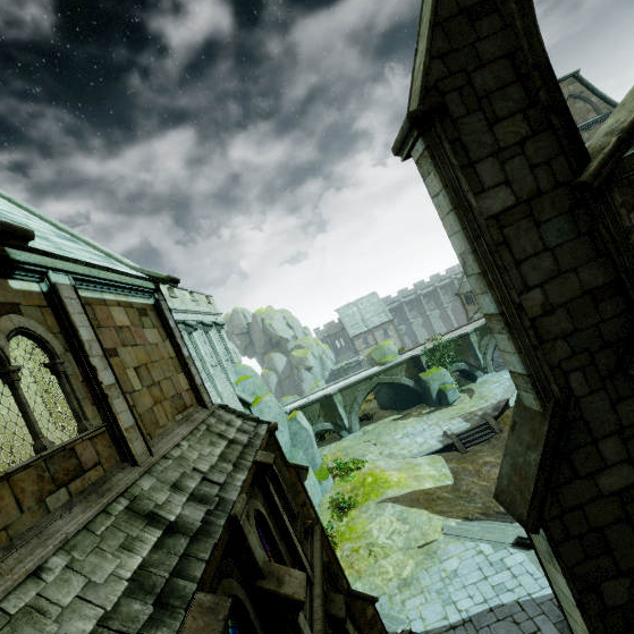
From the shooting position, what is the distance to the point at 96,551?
14.0ft

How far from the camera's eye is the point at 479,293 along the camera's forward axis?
627cm

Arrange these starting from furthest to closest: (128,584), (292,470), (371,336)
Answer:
(371,336) → (292,470) → (128,584)

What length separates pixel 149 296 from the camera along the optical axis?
1037 cm

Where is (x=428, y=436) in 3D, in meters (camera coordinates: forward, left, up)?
(28.57, -8.72, -9.47)

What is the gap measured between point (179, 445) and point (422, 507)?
1647 cm

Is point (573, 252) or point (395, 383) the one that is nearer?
point (573, 252)

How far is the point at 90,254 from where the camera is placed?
29.6ft

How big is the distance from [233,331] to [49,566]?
70.5 meters

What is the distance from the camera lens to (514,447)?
6.41m

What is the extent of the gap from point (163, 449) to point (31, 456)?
2.68 meters

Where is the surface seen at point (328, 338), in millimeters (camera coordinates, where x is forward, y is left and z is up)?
(72554, -2144, -4517)

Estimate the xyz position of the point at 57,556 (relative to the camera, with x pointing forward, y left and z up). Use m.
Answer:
(3.94, 2.97, -2.74)

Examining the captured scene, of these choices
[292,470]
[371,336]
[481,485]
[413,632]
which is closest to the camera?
[292,470]

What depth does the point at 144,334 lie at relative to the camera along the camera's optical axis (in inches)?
361

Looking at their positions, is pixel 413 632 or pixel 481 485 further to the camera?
pixel 481 485

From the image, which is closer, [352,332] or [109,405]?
[109,405]

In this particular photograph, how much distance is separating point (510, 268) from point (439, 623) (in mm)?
13994

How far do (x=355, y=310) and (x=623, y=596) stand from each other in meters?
65.7

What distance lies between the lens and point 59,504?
4619 millimetres

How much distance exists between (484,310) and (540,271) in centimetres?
100

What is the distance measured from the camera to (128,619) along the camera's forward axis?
3666 millimetres

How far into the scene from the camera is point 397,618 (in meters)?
13.7
